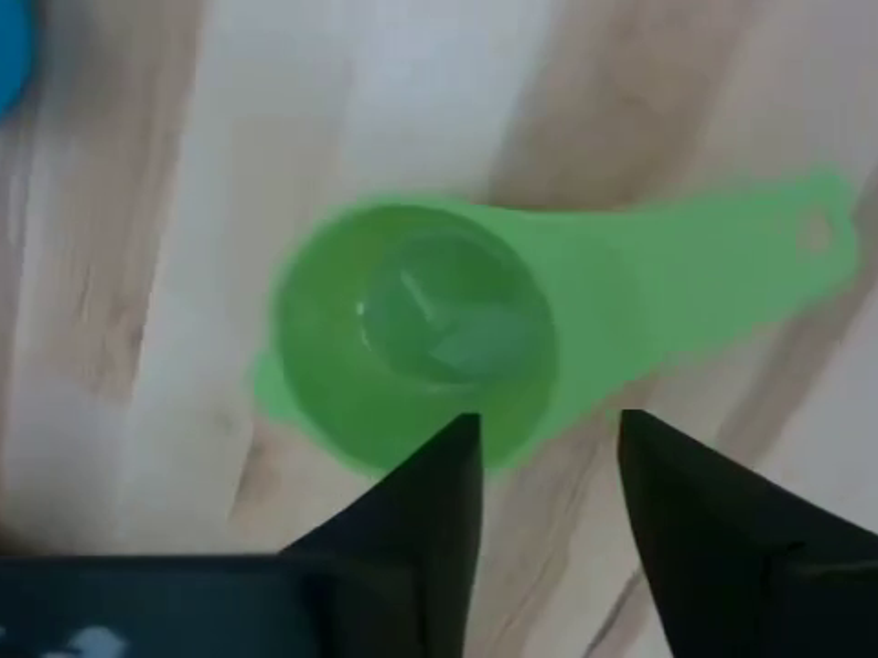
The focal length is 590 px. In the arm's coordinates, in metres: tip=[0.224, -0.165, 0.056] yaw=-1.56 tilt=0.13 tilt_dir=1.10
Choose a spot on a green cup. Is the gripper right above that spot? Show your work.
Green cup: at (461, 307)
Spot straight below the gripper: (554, 346)
Error right in the picture ≈ -0.027 m
Error up in the picture ≈ 0.009 m
Picture right, in the arm's axes = (cos(yaw), sin(yaw)) = (cos(-1.56), sin(-1.56)) = (0.011, -1.000)
Picture up, in the arm's axes = (-sin(yaw), cos(yaw)) = (1.000, 0.011)
Move = error right × picture right + error up × picture up = -0.027 × (0.011, -1.000) + 0.009 × (1.000, 0.011) = (0.009, 0.027) m
Target = tip + move = (0.224, -0.165) + (0.009, 0.027) = (0.233, -0.138) m
Length of the move = √(0.009² + 0.027²) = 0.028 m
Lined up (within 0.02 m)? 0.028 ≥ 0.02, so no
